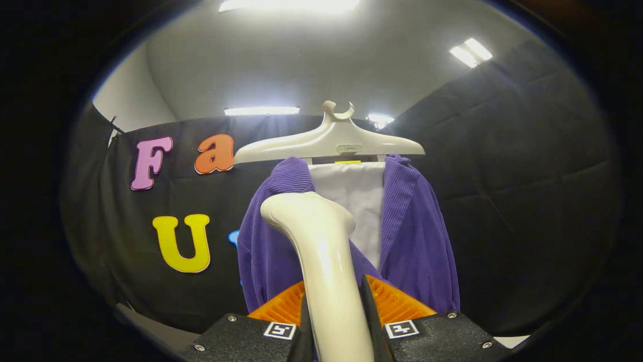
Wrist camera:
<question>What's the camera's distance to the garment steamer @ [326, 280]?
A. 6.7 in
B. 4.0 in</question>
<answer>B. 4.0 in</answer>
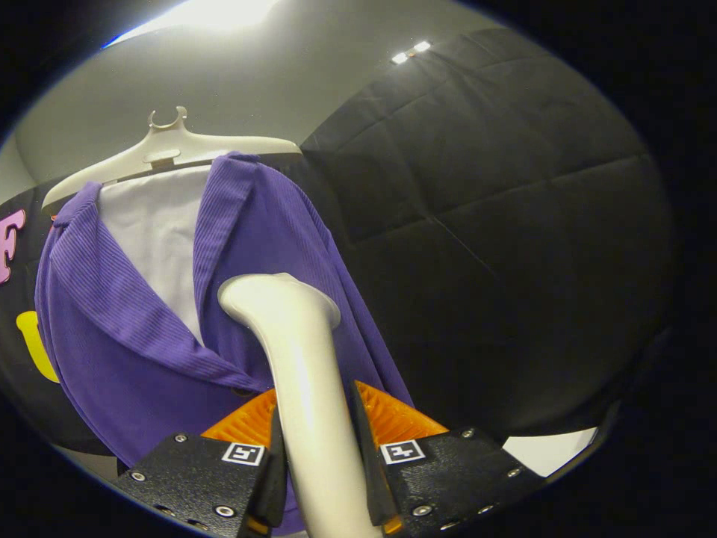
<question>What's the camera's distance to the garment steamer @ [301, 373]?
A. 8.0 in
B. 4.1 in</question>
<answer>B. 4.1 in</answer>
